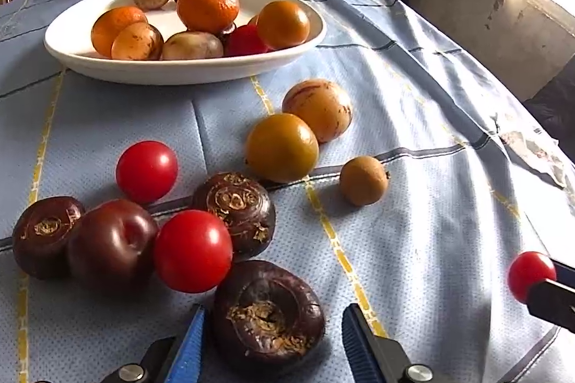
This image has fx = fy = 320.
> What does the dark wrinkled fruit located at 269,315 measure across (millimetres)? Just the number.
41
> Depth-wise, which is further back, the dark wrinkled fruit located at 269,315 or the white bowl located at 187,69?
white bowl
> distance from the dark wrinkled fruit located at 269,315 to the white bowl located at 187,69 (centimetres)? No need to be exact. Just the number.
15
